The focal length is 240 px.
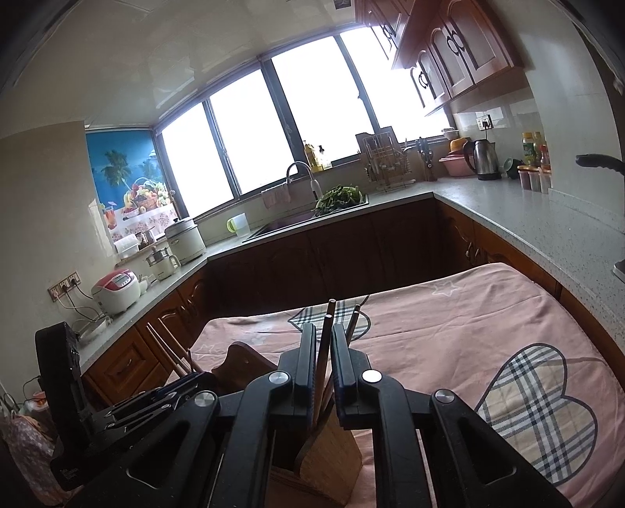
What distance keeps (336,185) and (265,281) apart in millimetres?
848

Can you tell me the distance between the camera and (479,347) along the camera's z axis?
280 mm

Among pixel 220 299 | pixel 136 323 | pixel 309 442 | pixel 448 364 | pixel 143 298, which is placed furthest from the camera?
pixel 220 299

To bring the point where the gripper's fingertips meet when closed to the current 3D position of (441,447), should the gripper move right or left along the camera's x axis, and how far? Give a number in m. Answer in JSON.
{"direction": "right", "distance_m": 0.031}

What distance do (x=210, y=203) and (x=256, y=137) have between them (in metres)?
0.784

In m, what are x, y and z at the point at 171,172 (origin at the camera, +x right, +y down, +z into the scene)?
(-1.522, -0.991, 2.028)

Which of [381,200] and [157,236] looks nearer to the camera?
[381,200]

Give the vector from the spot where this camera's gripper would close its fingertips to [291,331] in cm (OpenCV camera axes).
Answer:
(-5.6, 10.0, 37.1)

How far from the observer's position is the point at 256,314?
5.215 feet

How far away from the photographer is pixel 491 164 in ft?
3.087

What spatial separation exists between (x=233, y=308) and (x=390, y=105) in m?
1.967

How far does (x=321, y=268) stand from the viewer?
1.378 metres

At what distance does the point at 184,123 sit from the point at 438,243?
2.479 meters

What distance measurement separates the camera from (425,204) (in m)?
1.113

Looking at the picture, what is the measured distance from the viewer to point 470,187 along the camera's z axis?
945 millimetres

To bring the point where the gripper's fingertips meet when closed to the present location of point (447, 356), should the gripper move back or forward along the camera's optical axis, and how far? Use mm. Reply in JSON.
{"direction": "forward", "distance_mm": 166}

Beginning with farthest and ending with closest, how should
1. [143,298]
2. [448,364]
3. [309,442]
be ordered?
[143,298] → [448,364] → [309,442]

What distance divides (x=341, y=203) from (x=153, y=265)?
1.284 metres

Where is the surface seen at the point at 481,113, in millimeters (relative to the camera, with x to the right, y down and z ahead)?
(1034, -975, 1013)

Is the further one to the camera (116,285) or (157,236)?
(157,236)

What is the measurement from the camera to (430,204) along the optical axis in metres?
1.105

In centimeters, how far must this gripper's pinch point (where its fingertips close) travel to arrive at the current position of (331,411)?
7.0

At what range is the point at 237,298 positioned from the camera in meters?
1.568

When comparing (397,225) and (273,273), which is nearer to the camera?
(397,225)

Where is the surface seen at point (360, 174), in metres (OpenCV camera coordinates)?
(0.306, -0.668, 1.610)

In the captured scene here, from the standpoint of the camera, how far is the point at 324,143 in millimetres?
1766

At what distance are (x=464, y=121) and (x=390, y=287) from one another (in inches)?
53.99
